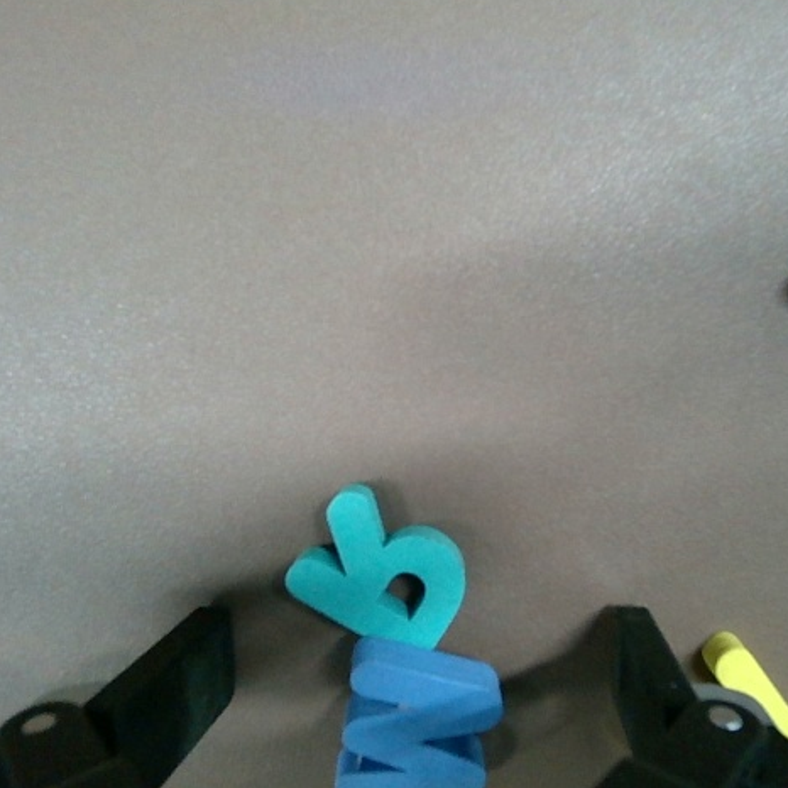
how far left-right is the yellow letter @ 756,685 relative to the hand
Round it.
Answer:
Right 7 centimetres.
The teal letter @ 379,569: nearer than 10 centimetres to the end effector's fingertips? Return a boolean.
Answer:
True
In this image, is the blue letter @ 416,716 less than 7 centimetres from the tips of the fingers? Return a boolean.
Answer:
True
